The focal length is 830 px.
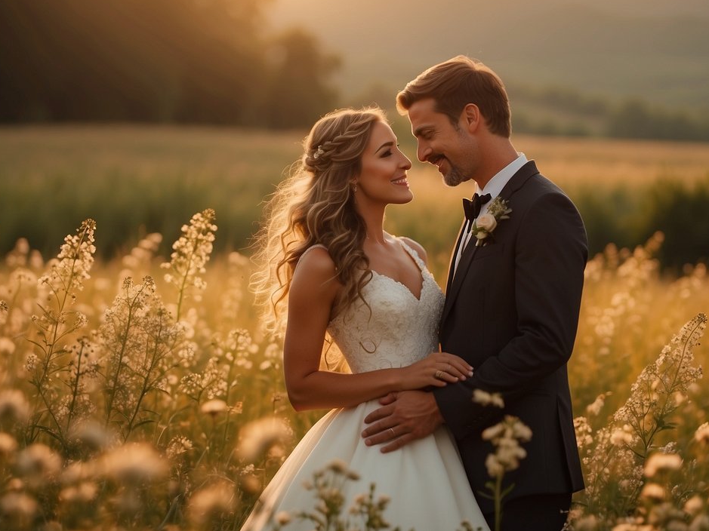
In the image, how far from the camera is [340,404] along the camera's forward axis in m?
3.89

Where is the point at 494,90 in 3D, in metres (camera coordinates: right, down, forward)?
(0.68, -0.85, 4.04)

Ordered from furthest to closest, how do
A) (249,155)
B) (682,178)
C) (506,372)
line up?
1. (249,155)
2. (682,178)
3. (506,372)

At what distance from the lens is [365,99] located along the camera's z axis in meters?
66.5

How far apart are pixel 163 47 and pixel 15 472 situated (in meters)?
53.2

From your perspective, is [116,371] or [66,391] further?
[66,391]

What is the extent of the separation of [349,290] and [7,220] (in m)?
13.5

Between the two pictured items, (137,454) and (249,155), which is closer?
(137,454)

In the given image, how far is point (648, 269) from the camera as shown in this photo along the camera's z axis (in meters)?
7.83

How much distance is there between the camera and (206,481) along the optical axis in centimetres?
386

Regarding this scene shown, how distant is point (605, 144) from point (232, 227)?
39.2 meters

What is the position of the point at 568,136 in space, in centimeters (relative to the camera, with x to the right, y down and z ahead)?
(1634, -984, 6365)

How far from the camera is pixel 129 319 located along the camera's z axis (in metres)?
4.00

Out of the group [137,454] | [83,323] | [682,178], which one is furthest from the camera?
[682,178]

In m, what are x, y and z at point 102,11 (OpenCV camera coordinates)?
(-15.36, -15.48, 51.02)

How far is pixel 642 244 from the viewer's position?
18.4 metres

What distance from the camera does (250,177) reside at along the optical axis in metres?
21.7

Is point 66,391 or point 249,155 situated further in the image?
point 249,155

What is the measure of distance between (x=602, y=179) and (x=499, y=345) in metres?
21.4

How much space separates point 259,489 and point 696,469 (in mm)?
2652

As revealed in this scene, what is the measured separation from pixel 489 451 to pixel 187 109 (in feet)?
179

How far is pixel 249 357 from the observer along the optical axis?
6704mm

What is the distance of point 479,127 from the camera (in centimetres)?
404
